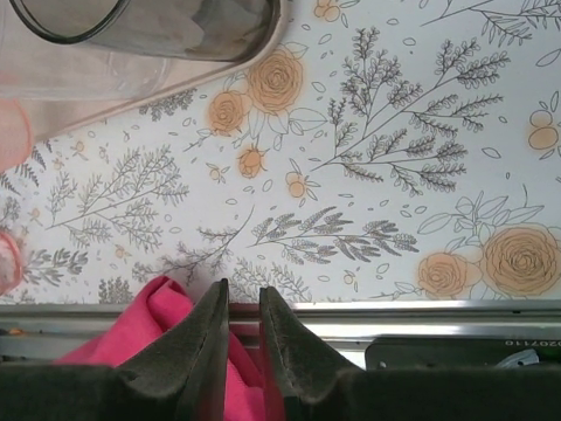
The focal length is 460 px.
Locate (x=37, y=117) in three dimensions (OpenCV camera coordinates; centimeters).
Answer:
(-21.3, -8.2, 39.3)

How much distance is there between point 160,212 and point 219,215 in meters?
0.05

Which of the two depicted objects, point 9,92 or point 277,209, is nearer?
point 9,92

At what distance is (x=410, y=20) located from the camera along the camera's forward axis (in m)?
0.27

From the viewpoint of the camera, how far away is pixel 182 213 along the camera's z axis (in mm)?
346

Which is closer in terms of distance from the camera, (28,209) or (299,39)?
(299,39)

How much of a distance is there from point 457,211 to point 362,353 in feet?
0.36

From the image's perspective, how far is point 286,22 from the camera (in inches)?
11.59

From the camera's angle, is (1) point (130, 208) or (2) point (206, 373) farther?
(1) point (130, 208)

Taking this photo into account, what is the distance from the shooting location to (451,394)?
0.03 meters

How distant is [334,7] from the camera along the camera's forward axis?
28.2 cm

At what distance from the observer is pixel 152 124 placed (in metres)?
0.35

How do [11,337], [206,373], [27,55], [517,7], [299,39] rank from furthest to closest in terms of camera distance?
[11,337] > [299,39] > [517,7] > [27,55] > [206,373]

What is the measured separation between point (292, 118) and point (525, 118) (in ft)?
0.43

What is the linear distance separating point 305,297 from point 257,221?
62 millimetres

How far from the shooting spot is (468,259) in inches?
10.52

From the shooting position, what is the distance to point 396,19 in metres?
0.27

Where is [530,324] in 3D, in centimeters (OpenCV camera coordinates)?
(13.7, 6.3, 25.8)

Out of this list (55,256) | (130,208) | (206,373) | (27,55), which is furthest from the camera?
(55,256)

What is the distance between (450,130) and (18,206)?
386 mm

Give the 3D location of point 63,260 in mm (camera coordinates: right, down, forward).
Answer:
(-200, 46, 408)

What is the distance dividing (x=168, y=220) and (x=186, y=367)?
0.929ft

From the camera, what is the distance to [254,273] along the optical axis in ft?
1.07
